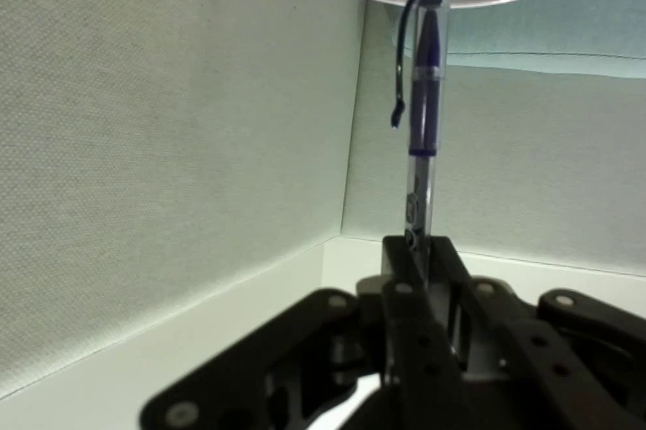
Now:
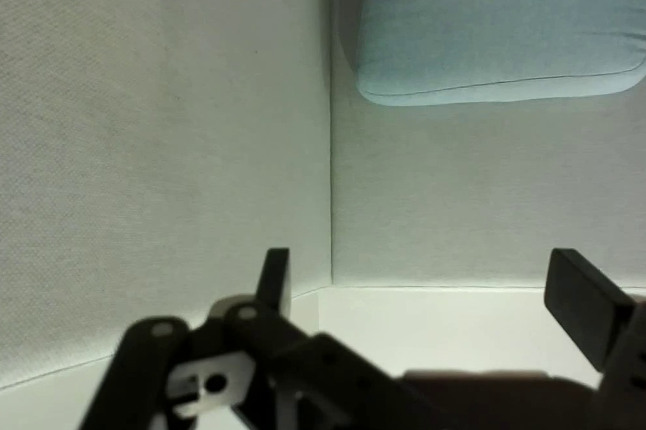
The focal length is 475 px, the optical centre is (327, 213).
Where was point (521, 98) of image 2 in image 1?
[561, 72]
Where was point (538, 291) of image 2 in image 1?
[539, 267]
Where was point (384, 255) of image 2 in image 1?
[395, 213]
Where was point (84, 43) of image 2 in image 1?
[130, 28]
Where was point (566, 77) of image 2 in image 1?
[613, 57]
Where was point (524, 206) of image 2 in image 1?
[542, 183]
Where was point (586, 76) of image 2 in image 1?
[634, 59]
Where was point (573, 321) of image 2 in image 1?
on the gripper
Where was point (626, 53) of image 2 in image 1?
out of view
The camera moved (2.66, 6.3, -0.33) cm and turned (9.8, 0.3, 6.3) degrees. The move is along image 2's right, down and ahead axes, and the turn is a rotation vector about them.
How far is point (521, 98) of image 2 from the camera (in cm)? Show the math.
Same point in image 1: (561, 72)
Lens distortion: small
Without the rotation = (561, 72) rotated by (-9.8, -0.3, -6.3) degrees = (537, 134)
Shift in y = 134 − 98 = 36 px
Pixels from centre = 134 − 213 = -79 px
Depth = (focal length × move down − pixels from centre × move ahead) ÷ shift = (475 × 6.3 − (-79) × (-0.33)) ÷ 36 = (2992.5 − 26.07) ÷ 36 = 2966.43 ÷ 36 = 82.4 cm
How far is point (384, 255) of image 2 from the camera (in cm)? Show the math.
Same point in image 1: (395, 213)
Lens distortion: small
Without the rotation = (395, 213) rotated by (-9.8, -0.3, -6.3) degrees = (397, 287)
Shift in y = 287 − 255 = 32 px
Pixels from centre = 287 − 213 = 74 px
Depth = (focal length × move down − pixels from centre × move ahead) ÷ shift = (475 × 6.3 − 74 × (-0.33)) ÷ 32 = (2992.5 − (-24.42)) ÷ 32 = 3016.92 ÷ 32 = 94.3 cm
